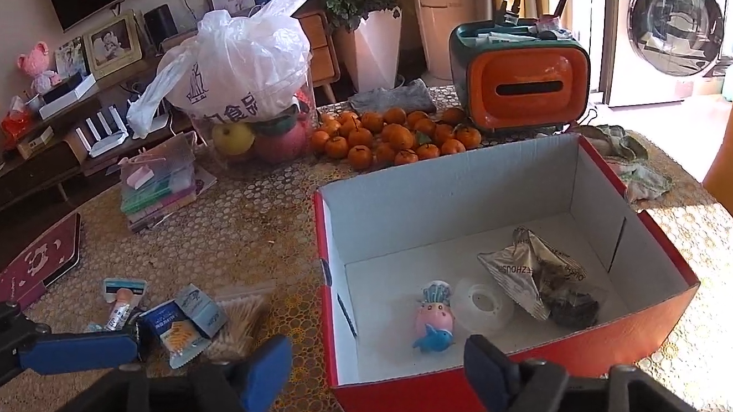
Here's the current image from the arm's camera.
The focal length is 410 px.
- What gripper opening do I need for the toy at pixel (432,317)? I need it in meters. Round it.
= 0.03
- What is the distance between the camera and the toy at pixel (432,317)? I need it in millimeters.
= 357
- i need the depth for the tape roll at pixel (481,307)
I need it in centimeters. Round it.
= 38
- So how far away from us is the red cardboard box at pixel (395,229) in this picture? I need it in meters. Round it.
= 0.43
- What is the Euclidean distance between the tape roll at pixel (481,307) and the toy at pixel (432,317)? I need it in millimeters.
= 55
